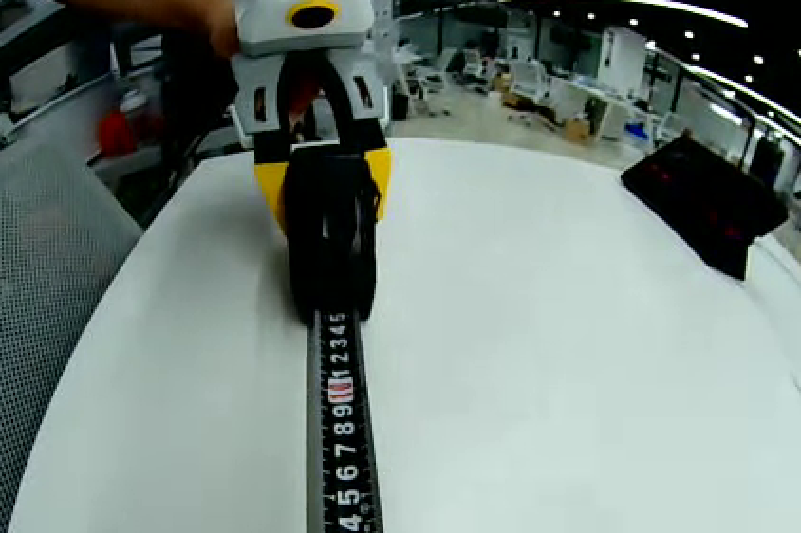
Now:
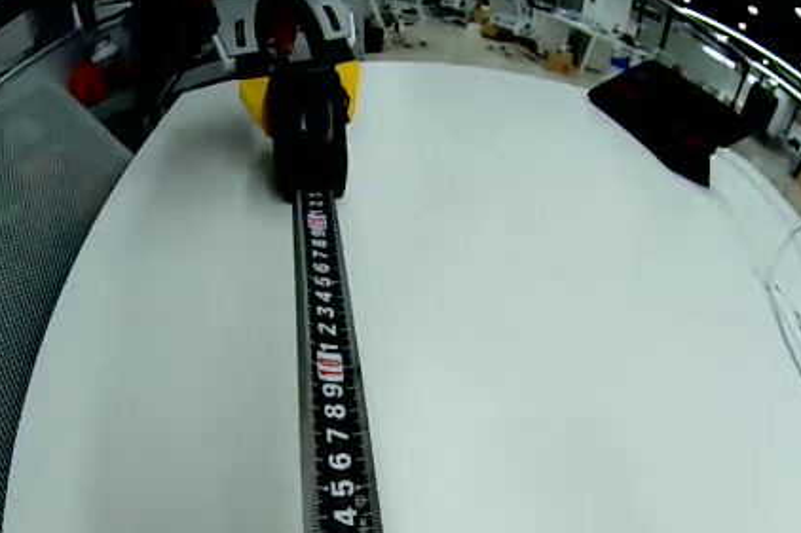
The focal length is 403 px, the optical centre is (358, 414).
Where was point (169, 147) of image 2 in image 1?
[180, 228]
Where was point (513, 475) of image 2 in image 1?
out of view
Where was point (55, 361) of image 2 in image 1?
[42, 488]
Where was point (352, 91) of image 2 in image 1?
[382, 186]
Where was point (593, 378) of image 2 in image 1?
out of view
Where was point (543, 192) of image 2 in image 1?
[588, 307]
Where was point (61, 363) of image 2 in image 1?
[48, 493]
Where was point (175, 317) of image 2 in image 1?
[172, 465]
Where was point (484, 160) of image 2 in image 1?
[524, 266]
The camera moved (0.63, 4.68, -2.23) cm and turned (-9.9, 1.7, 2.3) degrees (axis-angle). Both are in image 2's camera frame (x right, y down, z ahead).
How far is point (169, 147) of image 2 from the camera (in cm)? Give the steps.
Match in image 1: (180, 228)
Lens distortion: too large to triangulate
Estimated depth ≈ 28.0 cm
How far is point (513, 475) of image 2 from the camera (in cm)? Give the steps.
Match in image 1: out of view, so can't triangulate
Estimated depth ≈ 15.0 cm
